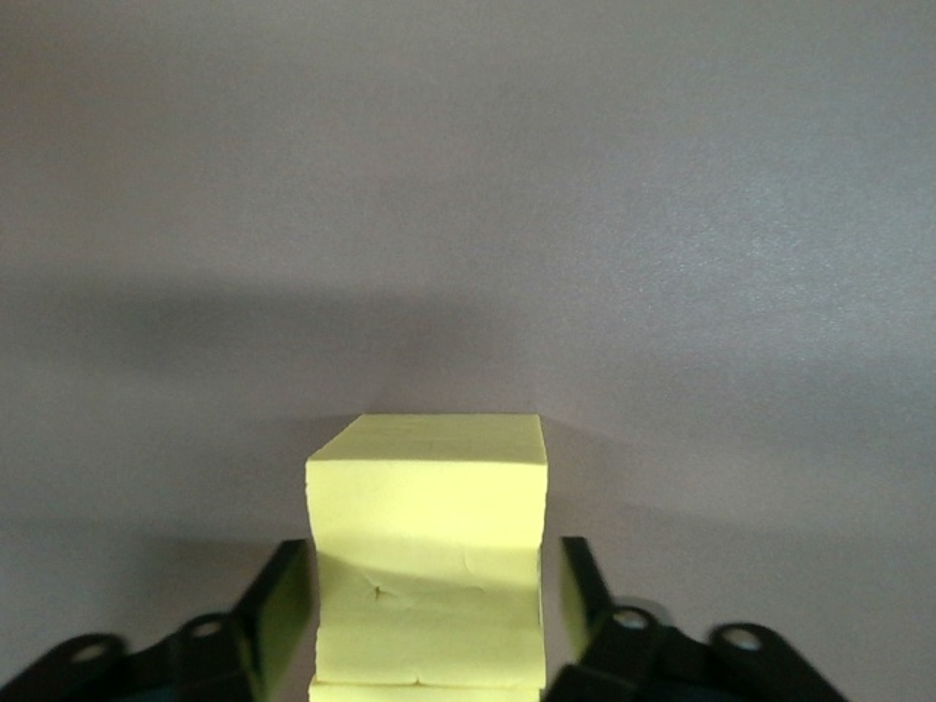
wrist image vertical delta from the tool axis to the yellow block seen at x=427, y=497 = 3 cm up
